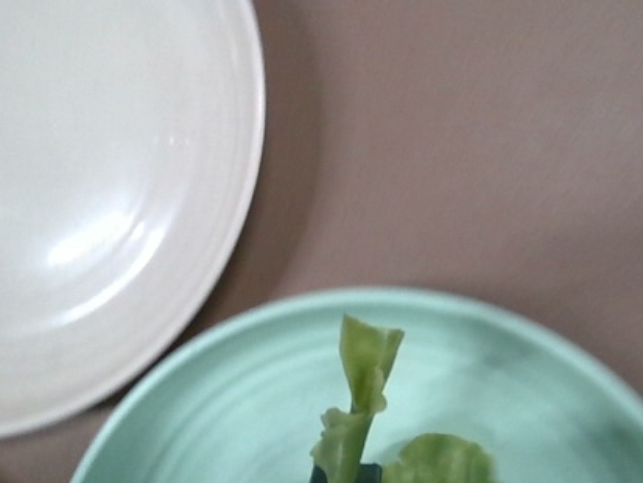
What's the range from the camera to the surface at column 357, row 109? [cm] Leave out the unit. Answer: 19.8
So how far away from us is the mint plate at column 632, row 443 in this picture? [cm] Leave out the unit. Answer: 15.5
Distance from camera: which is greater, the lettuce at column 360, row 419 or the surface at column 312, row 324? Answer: surface at column 312, row 324
